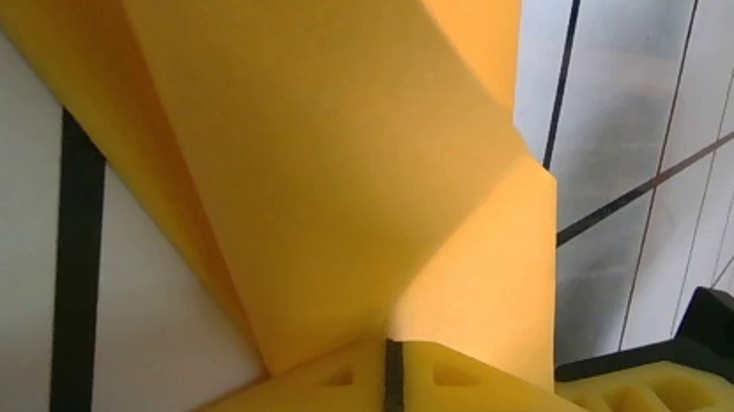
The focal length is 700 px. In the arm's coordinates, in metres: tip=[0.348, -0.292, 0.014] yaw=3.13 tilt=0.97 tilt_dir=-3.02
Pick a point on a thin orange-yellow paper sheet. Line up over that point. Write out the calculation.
Thin orange-yellow paper sheet: at (278, 41)
Going straight down, the gripper lands at: (359, 358)
Offset right in the picture ≈ -0.018 m
Offset up in the picture ≈ 0.050 m
Picture right, in the arm's axes = (cos(yaw), sin(yaw)) = (cos(3.13), sin(3.13)) = (-1.000, 0.012)
Picture up, in the arm's axes = (-sin(yaw), cos(yaw)) = (-0.012, -1.000)
Move = offset right × picture right + offset up × picture up = -0.018 × (-1.000, 0.012) + 0.050 × (-0.012, -1.000) = (0.017, -0.050) m
Target = tip + move = (0.348, -0.292) + (0.017, -0.050) = (0.365, -0.342) m
Distance to move = √(0.017² + (-0.050)²) = 0.053 m
Lined up to begin with (within 0.02 m)? 0.053 ≥ 0.02, so no
